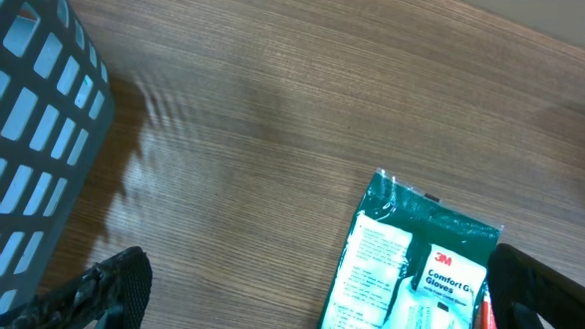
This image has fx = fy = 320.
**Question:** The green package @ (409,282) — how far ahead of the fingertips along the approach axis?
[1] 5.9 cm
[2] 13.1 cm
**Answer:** [2]

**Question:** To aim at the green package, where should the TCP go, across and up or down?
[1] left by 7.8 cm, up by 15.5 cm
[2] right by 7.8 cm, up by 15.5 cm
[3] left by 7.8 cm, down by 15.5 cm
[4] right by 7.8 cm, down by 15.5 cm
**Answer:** [4]

